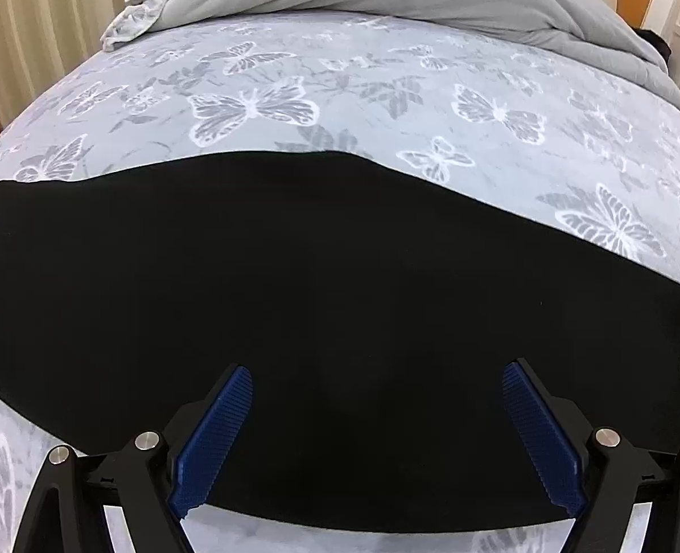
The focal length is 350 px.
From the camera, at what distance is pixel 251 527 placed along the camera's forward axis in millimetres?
131

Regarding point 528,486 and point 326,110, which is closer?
point 528,486

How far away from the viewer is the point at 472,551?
0.397ft

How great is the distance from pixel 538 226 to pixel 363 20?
0.653m

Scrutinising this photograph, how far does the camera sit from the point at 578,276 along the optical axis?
0.203m

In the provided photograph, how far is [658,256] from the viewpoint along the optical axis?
0.234m

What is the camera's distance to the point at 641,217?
267 mm

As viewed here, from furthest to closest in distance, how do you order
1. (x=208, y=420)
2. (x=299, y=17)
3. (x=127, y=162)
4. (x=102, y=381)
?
(x=299, y=17) → (x=127, y=162) → (x=102, y=381) → (x=208, y=420)

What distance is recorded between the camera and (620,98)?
523mm

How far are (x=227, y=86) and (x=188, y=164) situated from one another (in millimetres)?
205

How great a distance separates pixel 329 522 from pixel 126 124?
1.411 feet

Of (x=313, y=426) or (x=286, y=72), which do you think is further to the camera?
(x=286, y=72)

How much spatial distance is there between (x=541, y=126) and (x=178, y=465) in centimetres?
46.5

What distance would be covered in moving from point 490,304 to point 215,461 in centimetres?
16.4

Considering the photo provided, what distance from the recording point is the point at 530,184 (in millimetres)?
278

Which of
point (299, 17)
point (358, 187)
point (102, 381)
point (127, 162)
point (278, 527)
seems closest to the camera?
point (278, 527)

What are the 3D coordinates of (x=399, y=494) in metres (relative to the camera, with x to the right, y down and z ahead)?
(0.024, 0.097, 0.134)

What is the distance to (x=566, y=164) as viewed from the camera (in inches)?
12.15

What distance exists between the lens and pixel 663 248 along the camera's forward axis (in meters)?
0.242

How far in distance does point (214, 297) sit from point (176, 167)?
12.1 centimetres

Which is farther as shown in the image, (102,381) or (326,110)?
(326,110)

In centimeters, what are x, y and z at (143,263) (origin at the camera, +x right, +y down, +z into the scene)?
(-12.3, -0.7, 19.5)

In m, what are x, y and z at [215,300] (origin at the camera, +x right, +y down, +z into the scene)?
(-0.068, 0.013, 0.183)
